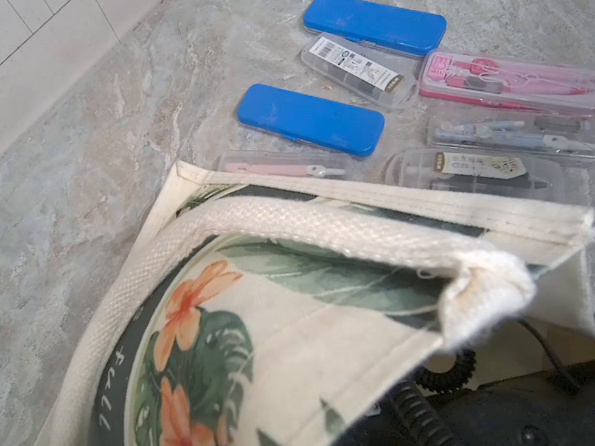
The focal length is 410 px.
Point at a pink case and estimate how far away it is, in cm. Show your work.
Position in the image: (463, 77)
Edges: (509, 108), (515, 59)
Size in pixels = √((515 − 509)² + (108 − 59)²) = 49 px
Actual size ≈ 4.8 cm
Depth = focal length × actual size ÷ size in pixels = 410 × 4.8 ÷ 49 = 40.2 cm
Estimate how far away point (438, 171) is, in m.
0.39
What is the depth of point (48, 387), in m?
0.39
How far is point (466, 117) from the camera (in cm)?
40.3
